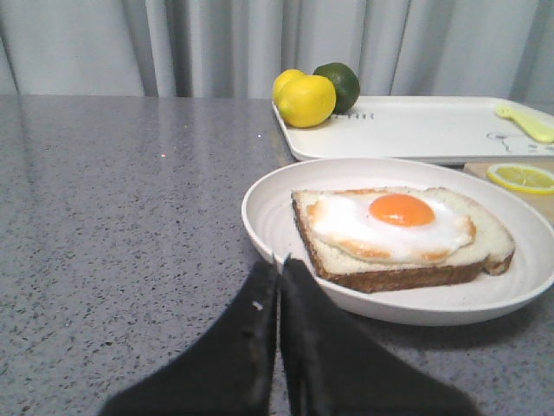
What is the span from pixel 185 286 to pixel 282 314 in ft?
0.484

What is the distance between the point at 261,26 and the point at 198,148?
0.291m

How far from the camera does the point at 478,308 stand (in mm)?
193

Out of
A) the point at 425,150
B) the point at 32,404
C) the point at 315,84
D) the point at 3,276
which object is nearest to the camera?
the point at 32,404

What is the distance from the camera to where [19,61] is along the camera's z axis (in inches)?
25.26

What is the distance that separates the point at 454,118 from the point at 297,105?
0.245m

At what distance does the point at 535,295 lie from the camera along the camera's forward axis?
20.4cm

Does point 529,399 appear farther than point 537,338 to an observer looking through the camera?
No

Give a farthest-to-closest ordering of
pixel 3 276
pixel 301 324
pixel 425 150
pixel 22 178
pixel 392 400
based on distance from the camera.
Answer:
pixel 425 150 → pixel 22 178 → pixel 3 276 → pixel 301 324 → pixel 392 400

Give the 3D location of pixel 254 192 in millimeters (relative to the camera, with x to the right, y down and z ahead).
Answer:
(-16, 3, 305)

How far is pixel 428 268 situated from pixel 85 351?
181mm

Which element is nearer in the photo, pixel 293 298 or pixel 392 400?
pixel 392 400

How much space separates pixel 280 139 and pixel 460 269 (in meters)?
0.291

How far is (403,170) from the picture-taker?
361mm

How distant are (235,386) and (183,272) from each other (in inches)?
7.96

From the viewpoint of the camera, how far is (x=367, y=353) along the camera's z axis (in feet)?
0.235

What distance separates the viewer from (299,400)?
0.081 metres

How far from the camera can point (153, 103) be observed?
0.639 m

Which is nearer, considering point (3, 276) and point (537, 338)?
point (537, 338)

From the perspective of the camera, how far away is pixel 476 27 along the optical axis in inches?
28.85

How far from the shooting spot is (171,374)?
0.065 m

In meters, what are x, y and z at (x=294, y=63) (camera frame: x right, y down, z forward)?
(0.029, -0.215, 0.732)

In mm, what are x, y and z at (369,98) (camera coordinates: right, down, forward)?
(141, -139, 658)
